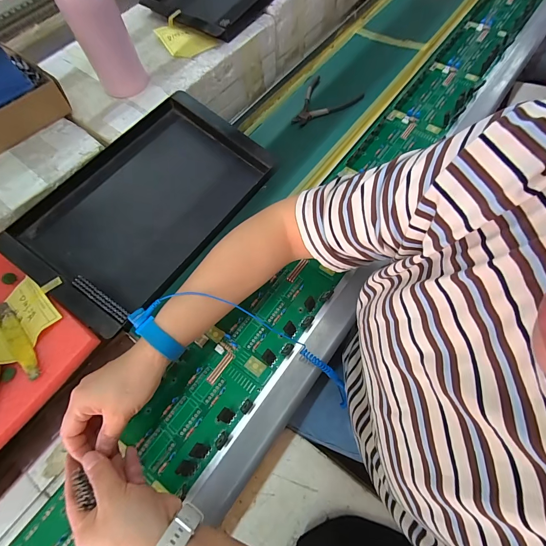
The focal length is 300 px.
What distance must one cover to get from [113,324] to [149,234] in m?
0.151

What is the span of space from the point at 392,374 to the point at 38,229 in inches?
20.12

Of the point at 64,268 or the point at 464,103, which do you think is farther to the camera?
the point at 464,103

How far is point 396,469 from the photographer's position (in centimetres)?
24.8

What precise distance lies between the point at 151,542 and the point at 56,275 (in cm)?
33.5

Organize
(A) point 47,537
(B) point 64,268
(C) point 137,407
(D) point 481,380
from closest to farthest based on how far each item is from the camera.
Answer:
1. (D) point 481,380
2. (C) point 137,407
3. (A) point 47,537
4. (B) point 64,268

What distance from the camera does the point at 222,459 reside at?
34.7 centimetres

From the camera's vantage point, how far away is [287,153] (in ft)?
1.774

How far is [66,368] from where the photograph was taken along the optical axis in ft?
1.199

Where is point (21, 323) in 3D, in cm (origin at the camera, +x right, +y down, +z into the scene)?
(-33.2, 6.7, 39.5)

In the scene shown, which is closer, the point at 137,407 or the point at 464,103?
the point at 137,407

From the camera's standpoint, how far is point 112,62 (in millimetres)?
504

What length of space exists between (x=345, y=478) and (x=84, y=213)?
2.032 ft

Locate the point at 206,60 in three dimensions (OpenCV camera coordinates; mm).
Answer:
(-127, -404, 580)

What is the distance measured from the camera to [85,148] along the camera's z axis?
19.33 inches

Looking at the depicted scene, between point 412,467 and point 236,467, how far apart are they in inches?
7.95

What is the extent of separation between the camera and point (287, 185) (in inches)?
20.57

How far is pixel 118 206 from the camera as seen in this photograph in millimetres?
474

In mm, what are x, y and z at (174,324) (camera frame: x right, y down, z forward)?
(-103, 54, 312)

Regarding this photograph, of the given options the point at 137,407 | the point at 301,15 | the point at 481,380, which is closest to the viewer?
the point at 481,380

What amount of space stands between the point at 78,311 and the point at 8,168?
0.882 feet

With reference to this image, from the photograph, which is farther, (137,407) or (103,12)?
(103,12)

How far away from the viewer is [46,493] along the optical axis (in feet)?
1.122
